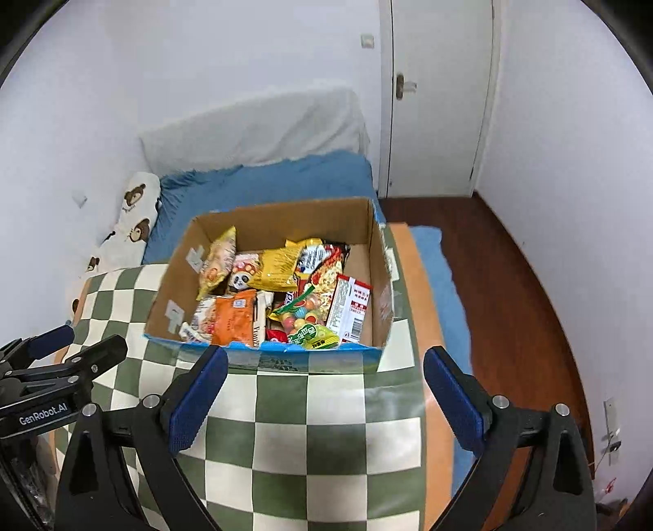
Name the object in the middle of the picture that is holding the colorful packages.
An open cardboard box
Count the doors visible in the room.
There is one door.
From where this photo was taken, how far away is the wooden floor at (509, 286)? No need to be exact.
Roughly 1.29 m.
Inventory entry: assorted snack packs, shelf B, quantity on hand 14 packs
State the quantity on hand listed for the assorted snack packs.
The quantity on hand is 14 packs.
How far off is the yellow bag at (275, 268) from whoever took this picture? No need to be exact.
Close to 0.37 m.
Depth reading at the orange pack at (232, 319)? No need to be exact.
I'd estimate 0.33 m.
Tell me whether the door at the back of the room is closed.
Yes, it's closed.
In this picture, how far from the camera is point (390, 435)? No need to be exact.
Roughly 0.27 m from the viewpoint.
